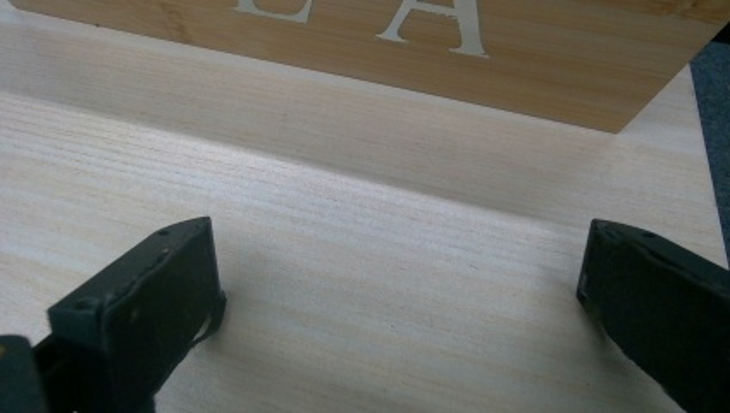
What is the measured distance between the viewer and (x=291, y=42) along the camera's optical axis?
123 mm

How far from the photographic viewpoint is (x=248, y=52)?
133 mm

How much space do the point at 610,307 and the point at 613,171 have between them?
0.179ft

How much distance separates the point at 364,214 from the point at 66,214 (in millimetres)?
86

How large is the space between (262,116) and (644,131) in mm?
124

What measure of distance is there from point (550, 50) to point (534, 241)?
52 mm

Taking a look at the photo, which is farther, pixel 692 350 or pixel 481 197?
pixel 481 197

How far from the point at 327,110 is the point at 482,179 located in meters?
0.054

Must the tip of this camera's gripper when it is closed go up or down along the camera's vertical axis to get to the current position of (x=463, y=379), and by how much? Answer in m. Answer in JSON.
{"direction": "down", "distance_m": 0.034}

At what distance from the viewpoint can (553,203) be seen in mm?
108

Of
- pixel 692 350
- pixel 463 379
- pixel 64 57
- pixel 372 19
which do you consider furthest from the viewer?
pixel 64 57

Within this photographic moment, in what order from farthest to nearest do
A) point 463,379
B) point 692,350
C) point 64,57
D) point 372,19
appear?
1. point 64,57
2. point 372,19
3. point 463,379
4. point 692,350

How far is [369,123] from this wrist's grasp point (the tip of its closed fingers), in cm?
3.5

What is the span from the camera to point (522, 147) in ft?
0.383

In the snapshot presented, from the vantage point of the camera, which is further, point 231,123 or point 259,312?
point 231,123

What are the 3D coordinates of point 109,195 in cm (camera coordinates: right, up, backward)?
(-7.5, 0.3, -11.0)

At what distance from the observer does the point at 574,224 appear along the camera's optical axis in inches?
4.11

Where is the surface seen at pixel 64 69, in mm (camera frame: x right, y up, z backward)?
(-108, 49, -133)

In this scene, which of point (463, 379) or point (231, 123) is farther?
point (231, 123)

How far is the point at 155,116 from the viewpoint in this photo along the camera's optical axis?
123 mm

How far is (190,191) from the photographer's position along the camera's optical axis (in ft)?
0.361

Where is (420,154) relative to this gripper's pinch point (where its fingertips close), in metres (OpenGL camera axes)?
(0.009, 0.023, -0.003)

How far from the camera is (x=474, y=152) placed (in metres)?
0.116

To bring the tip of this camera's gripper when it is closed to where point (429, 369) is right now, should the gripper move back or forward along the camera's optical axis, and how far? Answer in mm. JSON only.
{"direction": "back", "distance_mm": 24}

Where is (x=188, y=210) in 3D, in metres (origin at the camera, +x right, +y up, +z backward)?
(-0.051, -0.001, -0.107)

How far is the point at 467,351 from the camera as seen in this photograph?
0.090 meters

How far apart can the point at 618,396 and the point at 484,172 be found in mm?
64
